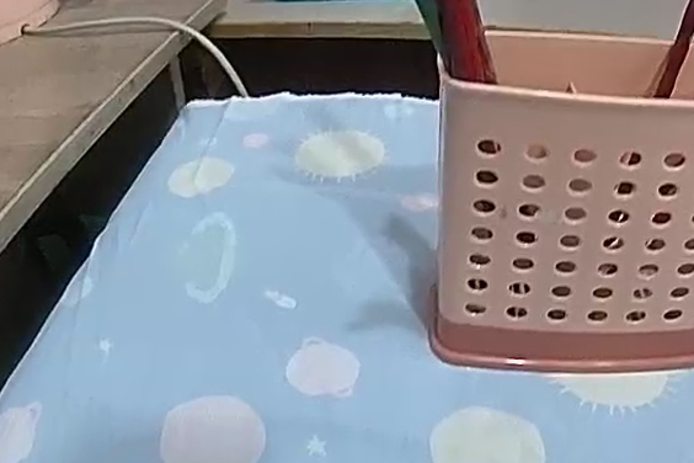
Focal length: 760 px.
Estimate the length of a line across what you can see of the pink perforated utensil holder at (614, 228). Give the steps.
True span ≈ 15.7 cm
Edge pixels: (628, 369), (641, 39)
Span in pixels = √((641 − 628)² + (369 − 39)²) = 330 px
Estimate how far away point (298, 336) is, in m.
0.369
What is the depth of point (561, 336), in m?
0.352
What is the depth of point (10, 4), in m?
0.583
